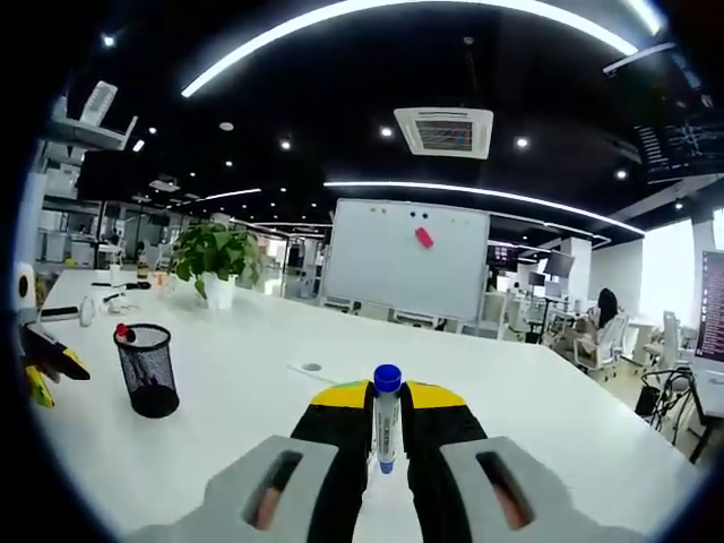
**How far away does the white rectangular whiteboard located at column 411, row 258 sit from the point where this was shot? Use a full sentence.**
The camera is separated from the white rectangular whiteboard located at column 411, row 258 by 128.9 cm.

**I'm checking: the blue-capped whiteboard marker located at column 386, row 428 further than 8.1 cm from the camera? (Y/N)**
Y

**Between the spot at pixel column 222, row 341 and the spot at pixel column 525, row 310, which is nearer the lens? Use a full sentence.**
The nearer to the camera, of the spot at pixel column 525, row 310 and the spot at pixel column 222, row 341, is the spot at pixel column 222, row 341.

